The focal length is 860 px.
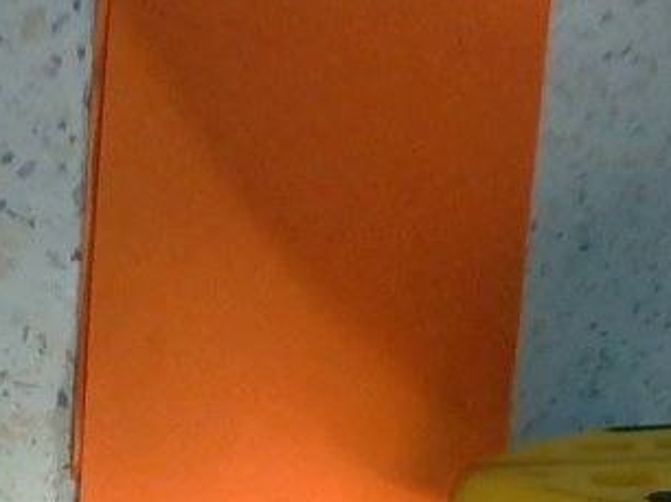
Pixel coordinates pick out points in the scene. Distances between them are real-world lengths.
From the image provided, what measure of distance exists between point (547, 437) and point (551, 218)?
51 mm

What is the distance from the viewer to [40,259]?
0.417ft

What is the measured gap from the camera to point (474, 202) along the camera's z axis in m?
0.185

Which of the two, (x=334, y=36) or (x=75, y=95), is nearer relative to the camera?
(x=75, y=95)

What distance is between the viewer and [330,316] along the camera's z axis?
0.535 feet

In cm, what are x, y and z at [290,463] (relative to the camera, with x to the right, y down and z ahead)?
(-0.8, 4.0, 15.9)

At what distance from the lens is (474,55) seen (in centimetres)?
18.2

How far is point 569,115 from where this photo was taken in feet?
0.658

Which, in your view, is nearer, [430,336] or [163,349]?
[163,349]

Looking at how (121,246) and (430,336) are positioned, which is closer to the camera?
(121,246)

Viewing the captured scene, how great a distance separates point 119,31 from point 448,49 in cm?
7.0

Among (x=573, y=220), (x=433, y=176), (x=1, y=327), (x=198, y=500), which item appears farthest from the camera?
(x=573, y=220)

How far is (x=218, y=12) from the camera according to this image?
14.4cm

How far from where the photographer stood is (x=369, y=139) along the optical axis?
166 mm

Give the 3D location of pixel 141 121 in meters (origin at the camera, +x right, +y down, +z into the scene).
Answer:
(-0.031, -0.021, 0.137)

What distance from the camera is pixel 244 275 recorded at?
150 millimetres

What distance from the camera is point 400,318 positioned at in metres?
0.174

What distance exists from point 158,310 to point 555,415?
0.108 metres

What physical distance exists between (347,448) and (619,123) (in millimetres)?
102

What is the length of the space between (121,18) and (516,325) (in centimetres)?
10.9

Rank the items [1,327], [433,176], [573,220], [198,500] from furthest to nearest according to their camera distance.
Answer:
1. [573,220]
2. [433,176]
3. [198,500]
4. [1,327]

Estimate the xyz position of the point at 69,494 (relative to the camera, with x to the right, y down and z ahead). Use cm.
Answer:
(-4.3, 4.0, 13.2)

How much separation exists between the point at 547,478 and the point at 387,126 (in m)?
0.071
